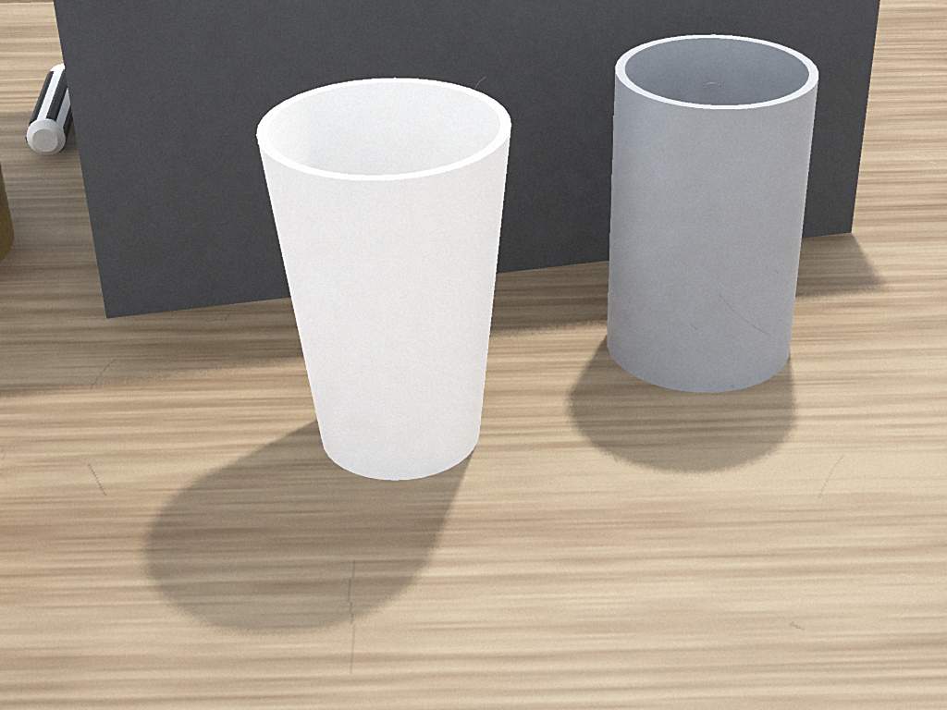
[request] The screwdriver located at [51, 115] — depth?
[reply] About 70.4 centimeters
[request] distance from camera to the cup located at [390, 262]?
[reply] About 43.9 centimeters
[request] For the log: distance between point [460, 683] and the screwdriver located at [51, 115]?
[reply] About 40.0 centimeters
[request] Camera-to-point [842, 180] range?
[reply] About 61.6 centimeters
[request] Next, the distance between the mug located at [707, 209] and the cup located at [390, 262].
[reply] About 11.5 centimeters
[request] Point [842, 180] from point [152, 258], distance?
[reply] About 27.3 centimeters
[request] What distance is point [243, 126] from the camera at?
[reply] About 55.3 centimeters
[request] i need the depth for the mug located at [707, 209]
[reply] About 49.4 centimeters
